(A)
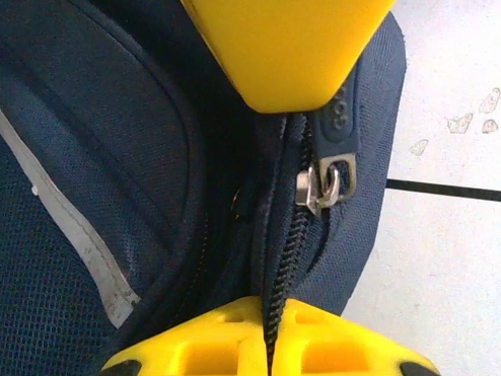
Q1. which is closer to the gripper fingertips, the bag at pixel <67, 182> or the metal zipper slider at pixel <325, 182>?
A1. metal zipper slider

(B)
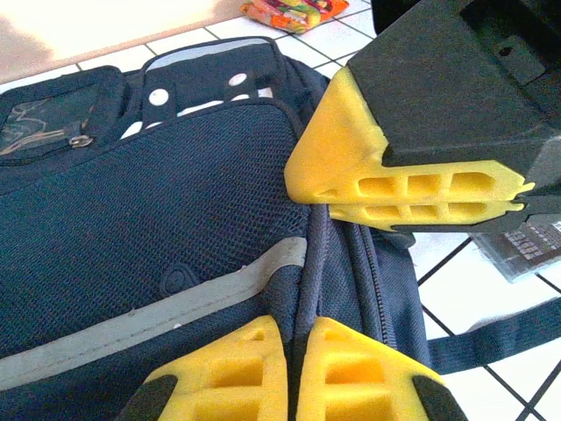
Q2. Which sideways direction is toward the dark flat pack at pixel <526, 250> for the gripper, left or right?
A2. right

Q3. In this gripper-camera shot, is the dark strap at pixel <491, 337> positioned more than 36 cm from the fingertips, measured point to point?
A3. no

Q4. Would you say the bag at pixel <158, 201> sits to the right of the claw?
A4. no

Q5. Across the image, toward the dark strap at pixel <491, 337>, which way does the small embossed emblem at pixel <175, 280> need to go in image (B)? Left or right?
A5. right

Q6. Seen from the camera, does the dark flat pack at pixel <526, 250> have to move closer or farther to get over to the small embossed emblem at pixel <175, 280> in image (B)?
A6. closer

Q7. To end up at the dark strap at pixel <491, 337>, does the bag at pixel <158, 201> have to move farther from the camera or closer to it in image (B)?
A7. farther

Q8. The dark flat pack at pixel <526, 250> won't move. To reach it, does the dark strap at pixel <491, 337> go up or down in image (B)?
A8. up

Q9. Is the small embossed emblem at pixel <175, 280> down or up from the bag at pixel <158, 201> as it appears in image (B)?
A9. down

